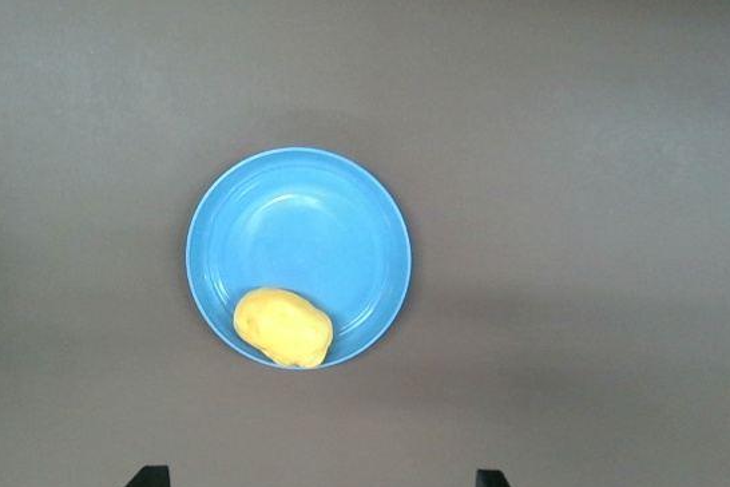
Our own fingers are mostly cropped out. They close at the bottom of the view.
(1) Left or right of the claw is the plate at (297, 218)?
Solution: left
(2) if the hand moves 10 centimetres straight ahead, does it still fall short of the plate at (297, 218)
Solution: yes
